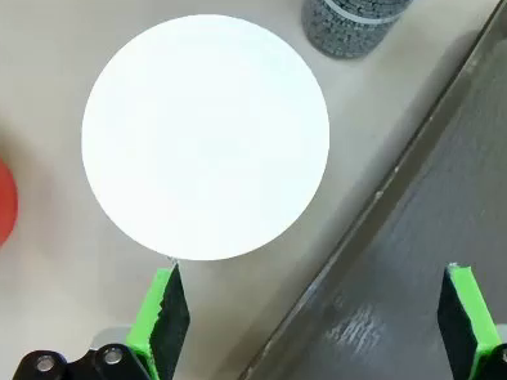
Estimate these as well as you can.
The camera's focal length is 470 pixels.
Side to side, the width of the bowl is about 11.3 cm.
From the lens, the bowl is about 21.3 cm away.
